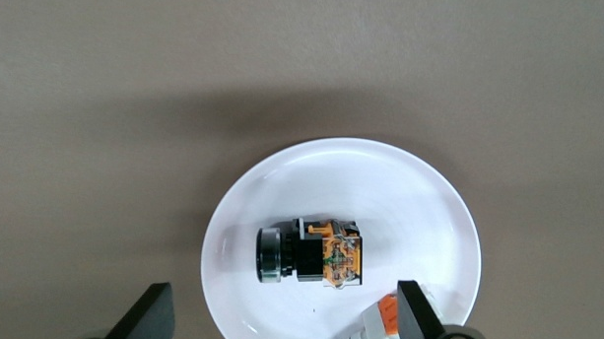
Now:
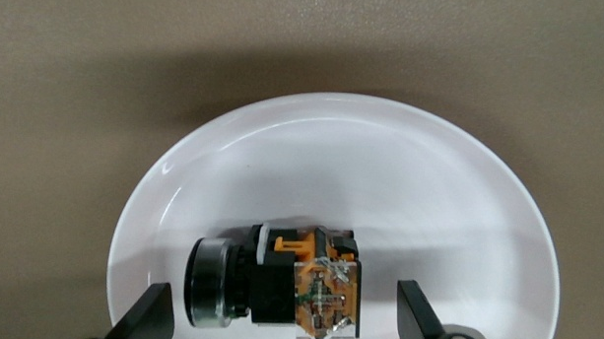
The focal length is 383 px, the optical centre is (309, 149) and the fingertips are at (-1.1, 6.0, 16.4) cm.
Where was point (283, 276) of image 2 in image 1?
[316, 246]
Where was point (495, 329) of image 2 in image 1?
[446, 283]
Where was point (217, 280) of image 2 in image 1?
[275, 251]
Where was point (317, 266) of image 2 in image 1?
[336, 239]
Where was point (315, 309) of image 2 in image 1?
[335, 267]
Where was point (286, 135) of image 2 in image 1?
[312, 162]
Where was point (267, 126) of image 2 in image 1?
[301, 157]
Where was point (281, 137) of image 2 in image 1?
[309, 164]
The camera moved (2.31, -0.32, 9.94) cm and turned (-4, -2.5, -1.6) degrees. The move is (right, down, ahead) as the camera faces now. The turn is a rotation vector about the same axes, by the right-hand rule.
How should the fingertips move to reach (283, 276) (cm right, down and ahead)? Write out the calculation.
Same point in image 1: (316, 246)
Lens distortion: small
Without the rotation = (316, 246) rotated by (4, 2.5, 1.6) degrees = (330, 219)
Shift in y = 219 - 276 = -57 px
Pixels from centre = 219 - 149 = 70 px
Depth = (focal length * move down - pixels from centre * move ahead) / shift = (383 * (-0.32) - 70 * 9.94) / (-57) = (-122.56 - 695.8) / (-57) = -818.36 / (-57) = 14.4 cm
Right of the camera = (x - centre x) * depth / focal length = (283 - 309) * 14.4 / 383 = -1.0 cm
Down from the camera = (y - centre y) * depth / focal length = (276 - 149) * 14.4 / 383 = 4.8 cm
From the fingertips = (right, down, depth) - fingertips = (-1.0, 4.8, 14.4) - (-1.1, 6.0, 16.4) = (0.1, -1.2, -2.0) cm
Would closing now pinch that exact spot? maybe
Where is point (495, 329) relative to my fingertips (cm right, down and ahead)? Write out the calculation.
Same point in image 1: (446, 283)
Lens distortion: small
Without the rotation = (446, 283) rotated by (4, 2.5, 1.6) degrees = (458, 260)
Shift in y = 260 - 329 = -69 px
Pixels from centre = 260 - 149 = 111 px
Depth = (focal length * move down - pixels from centre * move ahead) / shift = (383 * (-0.32) - 111 * 9.94) / (-69) = (-122.56 - 1103.34) / (-69) = -1225.9 / (-69) = 17.8 cm
Right of the camera = (x - centre x) * depth / focal length = (495 - 309) * 17.8 / 383 = 8.6 cm
Down from the camera = (y - centre y) * depth / focal length = (329 - 149) * 17.8 / 383 = 8.4 cm
From the fingertips = (right, down, depth) - fingertips = (8.6, 8.4, 17.8) - (-1.1, 6.0, 16.4) = (9.7, 2.4, 1.4) cm
Would closing now pinch that exact spot? no
